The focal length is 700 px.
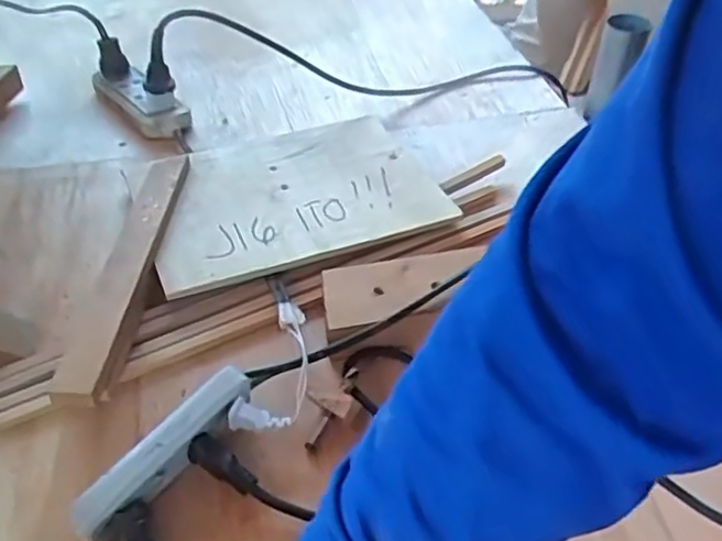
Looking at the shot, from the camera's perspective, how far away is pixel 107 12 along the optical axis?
1.118m

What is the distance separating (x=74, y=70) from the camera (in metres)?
0.852

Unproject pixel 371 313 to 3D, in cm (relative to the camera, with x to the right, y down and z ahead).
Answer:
(0.8, 3.4, 55.4)

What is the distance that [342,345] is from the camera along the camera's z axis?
536mm

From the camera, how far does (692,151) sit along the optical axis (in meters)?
0.207

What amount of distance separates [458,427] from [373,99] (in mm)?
611

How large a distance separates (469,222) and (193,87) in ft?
1.349

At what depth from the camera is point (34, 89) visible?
83.8 centimetres

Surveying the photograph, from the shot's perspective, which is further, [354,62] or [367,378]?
[354,62]

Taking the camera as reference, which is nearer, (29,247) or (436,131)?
(29,247)

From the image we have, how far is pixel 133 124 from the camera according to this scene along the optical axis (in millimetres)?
774

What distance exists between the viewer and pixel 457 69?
0.903 m

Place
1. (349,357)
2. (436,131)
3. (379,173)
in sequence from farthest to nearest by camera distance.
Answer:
1. (436,131)
2. (379,173)
3. (349,357)

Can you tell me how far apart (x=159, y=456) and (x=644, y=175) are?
35.7 centimetres

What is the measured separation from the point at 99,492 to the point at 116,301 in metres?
0.184

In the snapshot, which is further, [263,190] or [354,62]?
[354,62]

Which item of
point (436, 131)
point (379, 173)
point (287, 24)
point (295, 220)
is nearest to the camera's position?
point (295, 220)

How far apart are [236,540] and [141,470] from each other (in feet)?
0.260

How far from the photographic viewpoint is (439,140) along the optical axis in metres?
0.796

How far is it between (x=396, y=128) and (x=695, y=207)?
0.624 metres

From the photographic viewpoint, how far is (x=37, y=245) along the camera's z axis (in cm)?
66.2

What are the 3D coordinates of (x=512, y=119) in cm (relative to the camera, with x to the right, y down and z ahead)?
(17.8, -17.9, 83.5)

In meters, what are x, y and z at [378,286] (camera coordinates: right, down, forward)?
(0.014, 0.013, 0.575)
